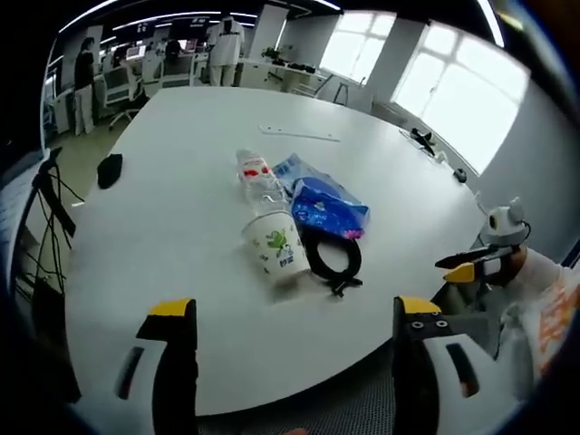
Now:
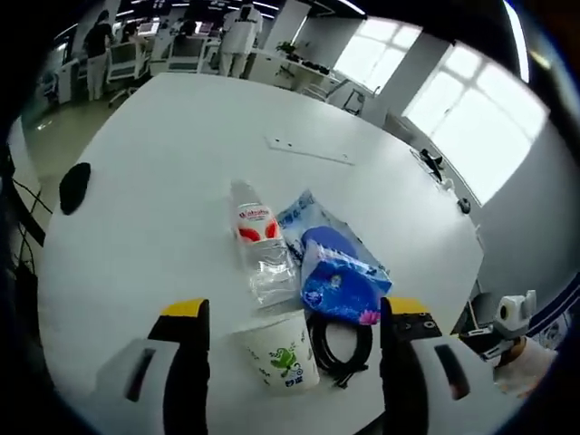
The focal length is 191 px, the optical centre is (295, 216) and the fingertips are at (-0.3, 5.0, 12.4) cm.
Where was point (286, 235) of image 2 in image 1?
[280, 180]
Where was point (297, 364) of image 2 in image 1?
[288, 245]
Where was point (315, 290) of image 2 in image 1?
[304, 211]
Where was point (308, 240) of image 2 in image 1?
[297, 184]
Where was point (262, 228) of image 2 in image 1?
[259, 168]
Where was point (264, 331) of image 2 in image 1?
[260, 220]
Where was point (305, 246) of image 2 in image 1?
[295, 187]
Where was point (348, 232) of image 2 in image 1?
[331, 181]
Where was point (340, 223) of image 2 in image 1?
[323, 175]
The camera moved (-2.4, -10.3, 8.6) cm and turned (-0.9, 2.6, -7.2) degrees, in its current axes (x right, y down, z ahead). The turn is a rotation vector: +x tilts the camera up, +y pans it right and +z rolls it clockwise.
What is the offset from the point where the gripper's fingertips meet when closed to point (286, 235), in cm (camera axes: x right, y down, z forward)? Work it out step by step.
Same point in image 1: (280, 180)
Lens distortion: small
Corrected for the turn = (280, 180) rotated by (0.9, -2.6, 7.2) degrees = (276, 175)
Disparity in y = 175 - 235 = -60 px
Pixels from centre = 175 - 216 = -41 px
Depth = (focal length * move down - pixels from centre * move ahead) / disparity = (191 * (-10.3) - (-41) * 8.6) / (-60) = (-1967.3 - (-352.6)) / (-60) = -1614.7 / (-60) = 26.9 cm
Right of the camera = (x - centre x) * depth / focal length = (286 - 295) * 26.9 / 191 = -1.3 cm
Down from the camera = (y - centre y) * depth / focal length = (235 - 216) * 26.9 / 191 = 2.7 cm
Offset = (right, down, depth) - fingertips = (-1.3, 2.7, 26.9) - (-0.3, 5.0, 12.4) = (-1.0, -2.3, 14.5) cm
If I closed now, would that point be between the fingertips? no
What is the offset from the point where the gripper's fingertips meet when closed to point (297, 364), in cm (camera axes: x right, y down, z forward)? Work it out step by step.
Same point in image 1: (288, 245)
Lens distortion: too large to triangulate
Depth by eye: about 13.3 cm
Right of the camera: about 0.2 cm
Down from the camera: about 13.3 cm
Offset = (right, down, depth) - fingertips = (0.2, 13.3, 13.3) - (-0.3, 5.0, 12.4) = (0.5, 8.3, 0.9) cm
If I closed now, would that point be between the fingertips? no
